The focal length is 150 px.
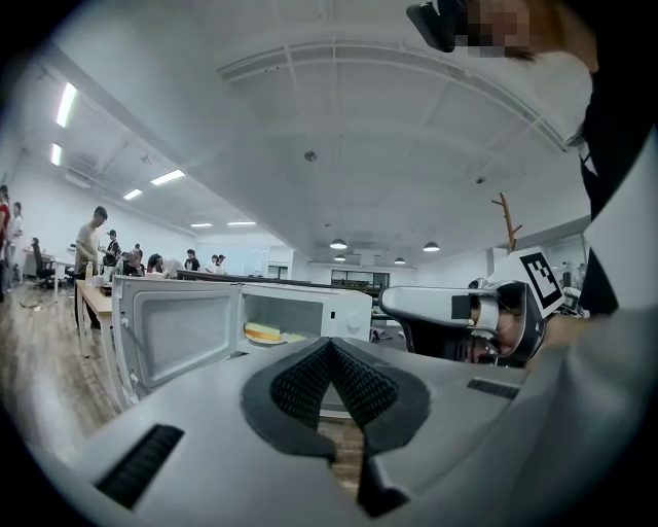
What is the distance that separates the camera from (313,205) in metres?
4.197

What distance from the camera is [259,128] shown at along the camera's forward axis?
6.590 feet

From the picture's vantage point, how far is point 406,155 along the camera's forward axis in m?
2.436

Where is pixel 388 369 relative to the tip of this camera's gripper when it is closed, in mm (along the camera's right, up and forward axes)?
(21, 3, -47)

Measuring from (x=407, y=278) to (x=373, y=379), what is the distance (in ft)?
23.907

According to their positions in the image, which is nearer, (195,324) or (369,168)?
(195,324)

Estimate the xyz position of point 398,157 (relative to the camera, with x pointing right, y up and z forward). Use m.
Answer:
(1.358, 2.033, 2.512)

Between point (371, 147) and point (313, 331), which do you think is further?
point (371, 147)

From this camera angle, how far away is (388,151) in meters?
2.428

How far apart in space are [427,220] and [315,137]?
3.813 metres

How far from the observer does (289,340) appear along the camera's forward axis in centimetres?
52.3

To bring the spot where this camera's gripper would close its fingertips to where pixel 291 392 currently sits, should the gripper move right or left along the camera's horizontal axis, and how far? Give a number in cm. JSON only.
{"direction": "left", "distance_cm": 2.7}

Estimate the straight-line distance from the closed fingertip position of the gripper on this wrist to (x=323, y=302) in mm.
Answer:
359

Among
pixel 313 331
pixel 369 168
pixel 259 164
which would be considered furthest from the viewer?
pixel 369 168

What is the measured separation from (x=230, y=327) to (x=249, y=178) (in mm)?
2606

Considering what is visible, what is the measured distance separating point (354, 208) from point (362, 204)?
0.280 m

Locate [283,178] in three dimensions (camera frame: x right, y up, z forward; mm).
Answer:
(-1003, 1916, 3188)

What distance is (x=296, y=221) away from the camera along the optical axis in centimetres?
440.7

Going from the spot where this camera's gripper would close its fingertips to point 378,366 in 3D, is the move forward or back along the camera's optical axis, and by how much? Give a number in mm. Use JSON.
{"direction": "back", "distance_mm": 44}

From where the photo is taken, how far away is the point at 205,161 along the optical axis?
137.3 cm

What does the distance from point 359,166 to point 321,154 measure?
0.798 metres

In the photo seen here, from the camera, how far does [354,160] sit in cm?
271.0

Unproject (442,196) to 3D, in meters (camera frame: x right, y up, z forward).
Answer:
(2.818, 1.657, 3.141)

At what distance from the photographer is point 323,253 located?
6448 millimetres

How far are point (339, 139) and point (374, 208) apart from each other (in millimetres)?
2189

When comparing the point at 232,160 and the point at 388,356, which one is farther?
the point at 232,160

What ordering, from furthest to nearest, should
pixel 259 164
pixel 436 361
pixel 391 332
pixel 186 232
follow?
pixel 186 232
pixel 259 164
pixel 391 332
pixel 436 361
